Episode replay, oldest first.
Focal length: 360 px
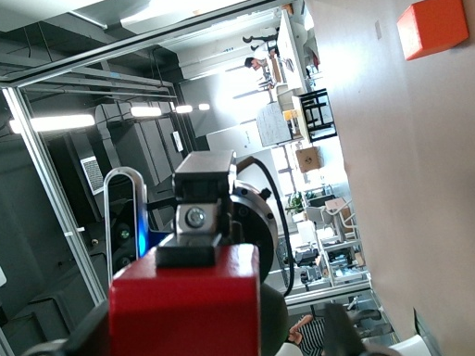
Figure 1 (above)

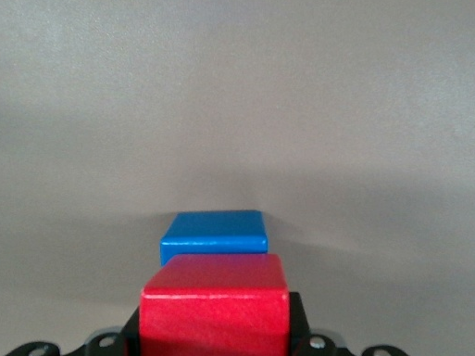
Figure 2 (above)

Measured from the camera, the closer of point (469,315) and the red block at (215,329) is the red block at (215,329).
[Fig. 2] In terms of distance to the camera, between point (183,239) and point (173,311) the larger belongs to point (183,239).
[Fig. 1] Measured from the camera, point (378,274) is 119.7 centimeters away.
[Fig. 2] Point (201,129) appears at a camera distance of 20.1 centimeters.
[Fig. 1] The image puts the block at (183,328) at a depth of 12.3 centimeters.
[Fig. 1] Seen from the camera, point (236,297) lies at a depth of 12.3 centimeters.
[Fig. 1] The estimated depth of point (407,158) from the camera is 62.9 centimeters.
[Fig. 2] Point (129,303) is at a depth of 21.9 centimeters.
